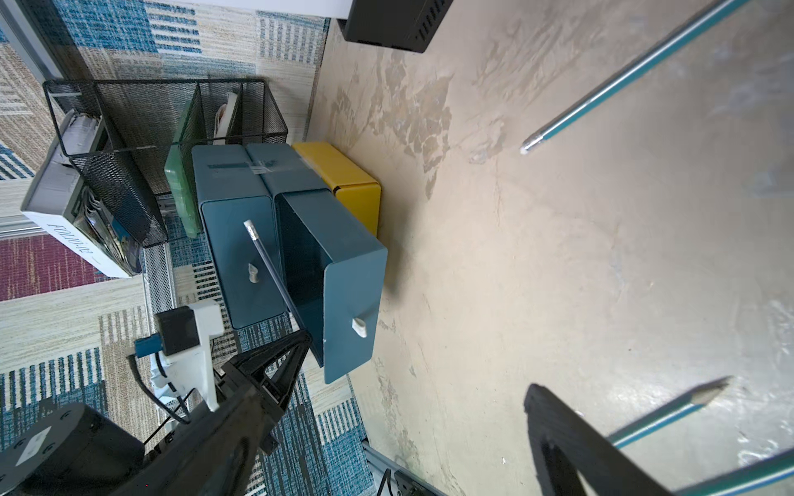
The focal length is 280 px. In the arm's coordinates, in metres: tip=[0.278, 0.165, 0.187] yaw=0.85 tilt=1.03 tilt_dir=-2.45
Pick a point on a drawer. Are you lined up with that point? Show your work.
Drawer: at (352, 275)
Where the gripper would land if lowered straight down: (625, 283)
Gap right in the image ≈ -0.177 m
Gap up in the image ≈ -0.037 m, after correcting for the viewing angle (in raw pixels, the point is above the landing spot)
Image right, in the arm's axes = (cos(yaw), sin(yaw)) = (cos(0.85), sin(0.85)) = (0.660, 0.751)
Image up, in the arm's axes = (-sin(yaw), cos(yaw)) = (-0.751, 0.660)
Move = gap right * image right + gap up * image up = -0.177 * (0.660, 0.751) + (-0.037) * (-0.751, 0.660) = (-0.089, -0.157) m
Target = tip + move = (0.278, 0.165) + (-0.089, -0.157) = (0.189, 0.008) m
Length of the move = sqrt((-0.089)^2 + (-0.157)^2) = 0.180 m
Lined up (within 0.02 m)? 0.180 >= 0.02, so no
